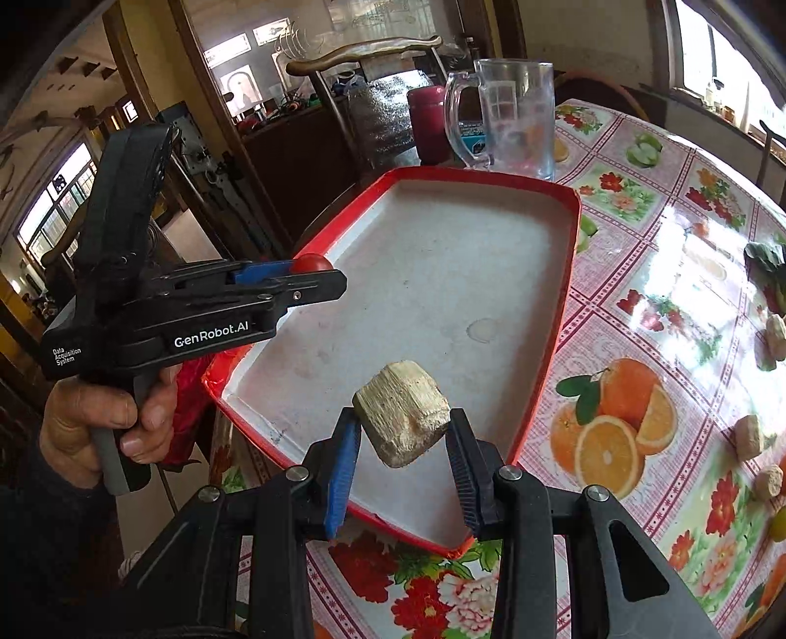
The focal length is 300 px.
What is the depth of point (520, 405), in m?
0.157
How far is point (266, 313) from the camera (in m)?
0.118
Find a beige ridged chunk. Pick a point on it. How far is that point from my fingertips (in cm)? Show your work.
Where the fingertips would meet: at (403, 421), depth ≈ 12.9 cm
Beige ridged chunk: at (402, 409), depth ≈ 10.8 cm
Ahead = object depth - fingertip depth = 10.8 - 12.9 = -2.1 cm
Right of the fingertips ≈ -0.1 cm
Down from the fingertips ≈ -1.1 cm
Total distance = √(ahead² + right² + down²) = √((-2.1)² + (-0.1)² + (-1.1)²) = 2.4 cm
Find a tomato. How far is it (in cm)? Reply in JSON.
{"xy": [309, 262], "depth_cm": 18.3}
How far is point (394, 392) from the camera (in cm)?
11.2
